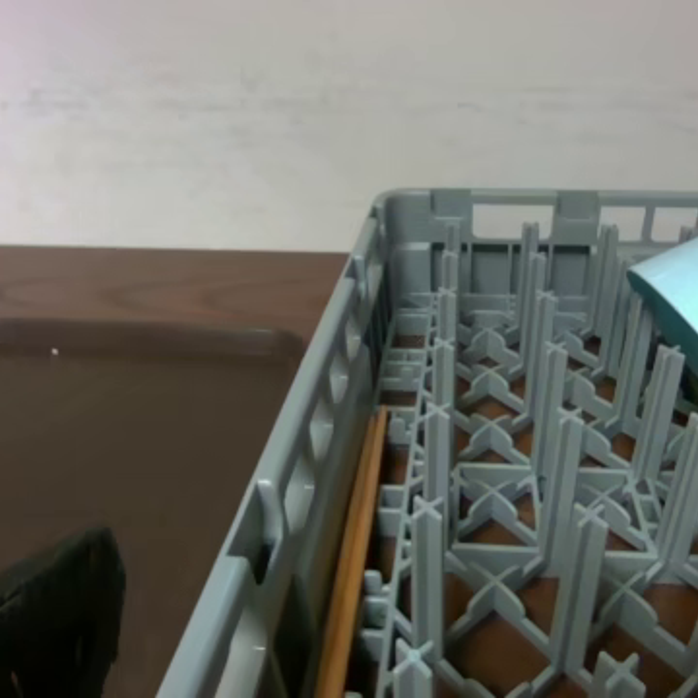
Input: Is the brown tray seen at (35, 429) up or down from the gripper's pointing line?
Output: down
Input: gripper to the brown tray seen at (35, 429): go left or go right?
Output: left
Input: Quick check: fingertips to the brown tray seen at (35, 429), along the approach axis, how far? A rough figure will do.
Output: approximately 25 centimeters
